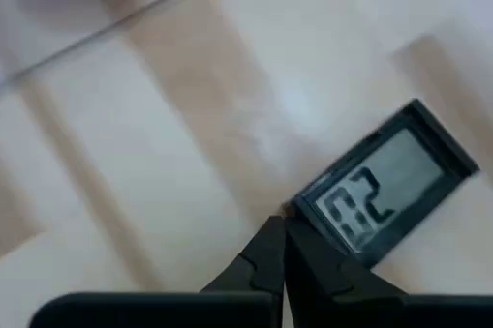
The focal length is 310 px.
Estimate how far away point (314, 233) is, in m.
0.090
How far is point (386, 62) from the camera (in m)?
0.137
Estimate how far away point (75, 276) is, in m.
0.106
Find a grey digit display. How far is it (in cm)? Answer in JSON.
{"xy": [362, 219], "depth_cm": 10.8}
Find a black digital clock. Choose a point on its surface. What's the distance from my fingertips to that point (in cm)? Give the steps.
Where the fingertips would meet: pixel (283, 229), depth: about 10.9 cm
Black digital clock: pixel (375, 193), depth: about 11.0 cm
Ahead = object depth - fingertip depth = 11.0 - 10.9 = 0.1 cm
Right of the fingertips: about 3.2 cm
Down from the fingertips: about -1.2 cm
Straight-line distance = sqrt(ahead^2 + right^2 + down^2) = sqrt(0.1^2 + 3.2^2 + (-1.2)^2) = 3.4 cm
